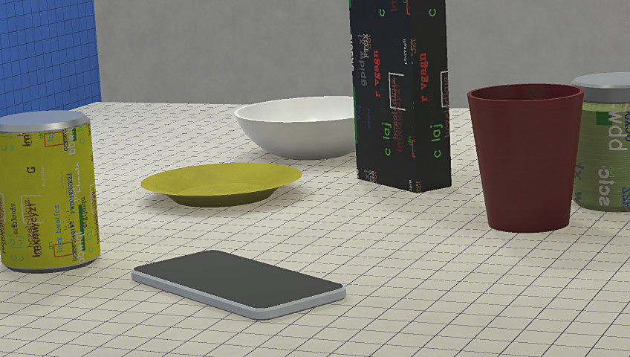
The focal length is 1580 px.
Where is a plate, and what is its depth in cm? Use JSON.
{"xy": [221, 182], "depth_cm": 143.0}
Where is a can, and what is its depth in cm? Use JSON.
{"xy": [47, 193], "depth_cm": 114.4}
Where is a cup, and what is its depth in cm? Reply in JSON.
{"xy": [527, 153], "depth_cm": 118.4}
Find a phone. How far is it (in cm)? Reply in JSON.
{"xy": [238, 284], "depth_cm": 107.0}
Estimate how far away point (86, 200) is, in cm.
116.4
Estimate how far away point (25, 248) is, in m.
1.15
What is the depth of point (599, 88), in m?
1.24
